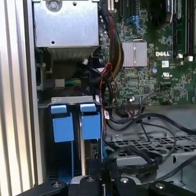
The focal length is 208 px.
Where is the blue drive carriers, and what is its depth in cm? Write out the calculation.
Location: (62, 127)
Endpoints: (60, 105), (64, 141)
Size in the image = √((64 − 60)² + (141 − 105)²) = 36 px
True size ≈ 4.0 cm
Depth = focal length × true size / size in the image = 208 × 4.0 / 36 = 23.1 cm
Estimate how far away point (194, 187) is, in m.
0.273
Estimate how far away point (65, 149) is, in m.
0.356
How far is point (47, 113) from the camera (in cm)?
22.2
